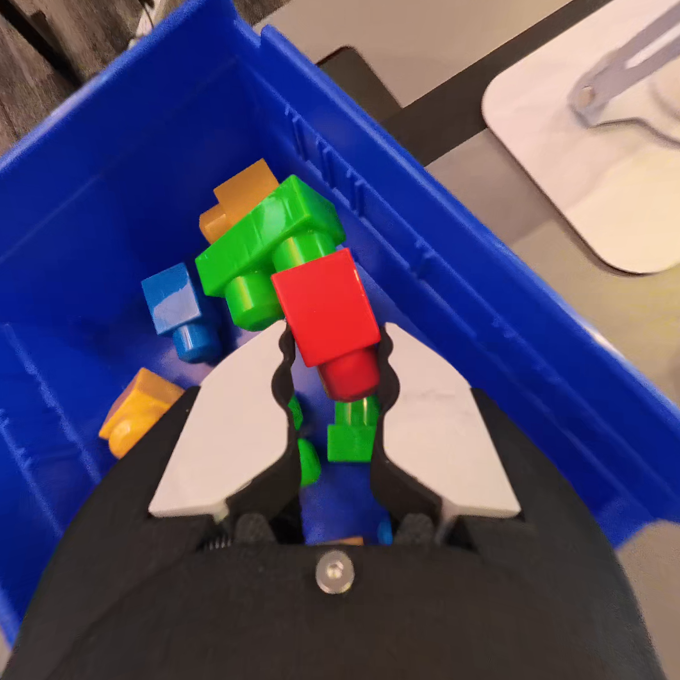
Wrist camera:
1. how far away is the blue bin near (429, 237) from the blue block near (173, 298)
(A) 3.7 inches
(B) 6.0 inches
B
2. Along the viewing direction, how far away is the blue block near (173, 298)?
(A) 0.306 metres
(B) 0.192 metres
B
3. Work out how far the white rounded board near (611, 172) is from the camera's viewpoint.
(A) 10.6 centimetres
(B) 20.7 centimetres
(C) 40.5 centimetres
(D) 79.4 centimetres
B
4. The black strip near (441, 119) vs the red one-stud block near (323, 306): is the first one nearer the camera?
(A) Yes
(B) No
B
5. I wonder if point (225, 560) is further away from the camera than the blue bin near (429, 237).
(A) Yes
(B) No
B
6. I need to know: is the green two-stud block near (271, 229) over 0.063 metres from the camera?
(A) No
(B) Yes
B
